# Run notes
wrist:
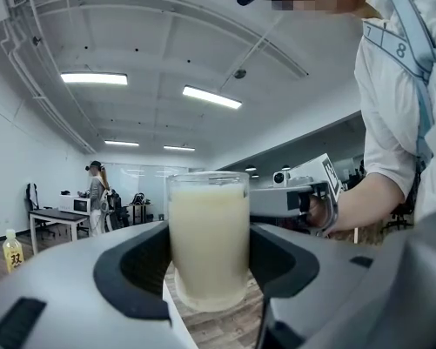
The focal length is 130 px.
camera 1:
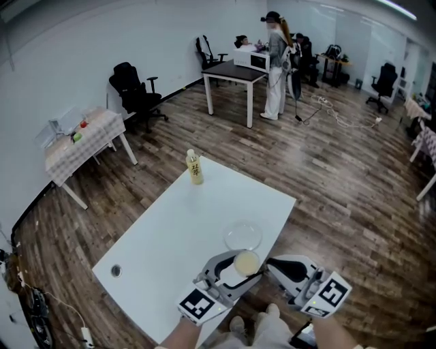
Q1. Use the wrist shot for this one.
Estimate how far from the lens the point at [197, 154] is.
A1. around 6.15 meters

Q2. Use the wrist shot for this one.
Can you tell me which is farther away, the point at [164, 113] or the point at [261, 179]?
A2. the point at [261, 179]

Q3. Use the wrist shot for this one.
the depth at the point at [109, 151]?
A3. around 4.40 meters

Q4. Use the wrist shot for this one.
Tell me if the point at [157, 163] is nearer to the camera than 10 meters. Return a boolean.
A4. true

